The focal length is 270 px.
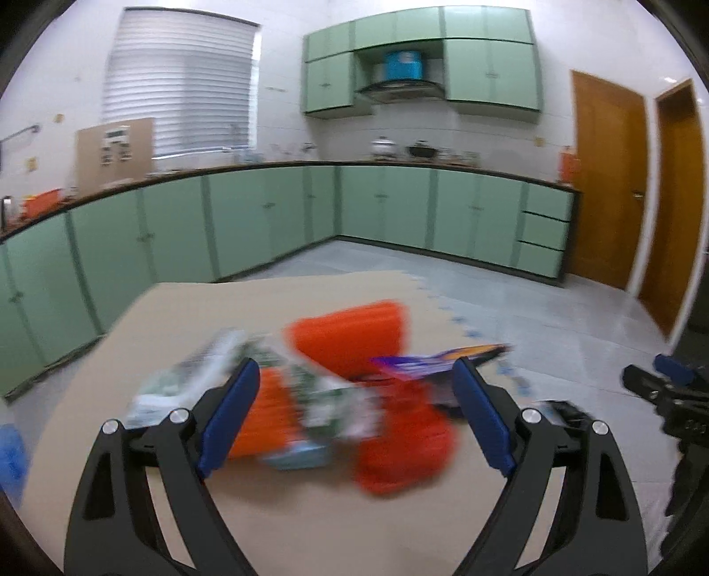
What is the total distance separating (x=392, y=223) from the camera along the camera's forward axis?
2349mm

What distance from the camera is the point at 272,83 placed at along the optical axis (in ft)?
6.655

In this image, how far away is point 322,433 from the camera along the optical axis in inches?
6.07

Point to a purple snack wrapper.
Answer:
(439, 359)

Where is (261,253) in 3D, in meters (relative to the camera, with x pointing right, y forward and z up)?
(-0.709, 1.920, 0.273)

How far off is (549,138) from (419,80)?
4.215 ft

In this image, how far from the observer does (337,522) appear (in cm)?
13.4

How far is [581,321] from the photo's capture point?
1.269 metres

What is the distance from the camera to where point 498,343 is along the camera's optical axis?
1.140m

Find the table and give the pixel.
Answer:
(275, 310)

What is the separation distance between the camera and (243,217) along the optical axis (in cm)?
169.6

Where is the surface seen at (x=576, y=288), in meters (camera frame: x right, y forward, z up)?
(1.814, 1.709, 0.012)

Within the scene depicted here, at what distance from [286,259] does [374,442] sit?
214.2 cm

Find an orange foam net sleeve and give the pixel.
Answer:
(350,337)

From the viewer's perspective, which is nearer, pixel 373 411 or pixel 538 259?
pixel 373 411

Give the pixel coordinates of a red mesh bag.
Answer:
(403, 448)

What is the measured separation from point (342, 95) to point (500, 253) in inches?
82.00

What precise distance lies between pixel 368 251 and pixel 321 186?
0.730 m

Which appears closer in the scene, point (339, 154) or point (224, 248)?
point (224, 248)

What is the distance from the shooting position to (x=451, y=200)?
1.986 meters

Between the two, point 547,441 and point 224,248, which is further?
point 224,248
